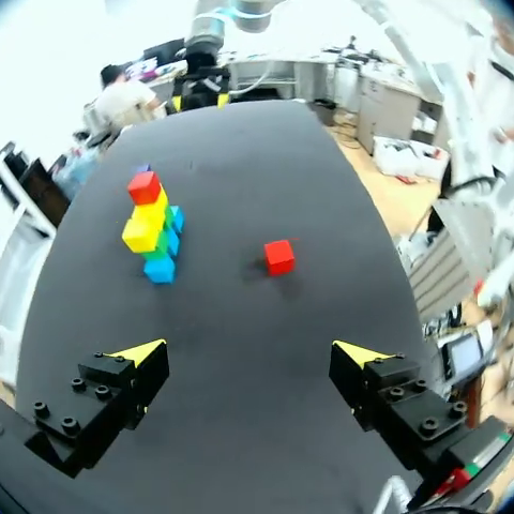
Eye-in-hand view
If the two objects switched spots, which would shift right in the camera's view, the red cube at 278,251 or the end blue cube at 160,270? The end blue cube
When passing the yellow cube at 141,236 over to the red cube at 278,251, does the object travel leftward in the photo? No
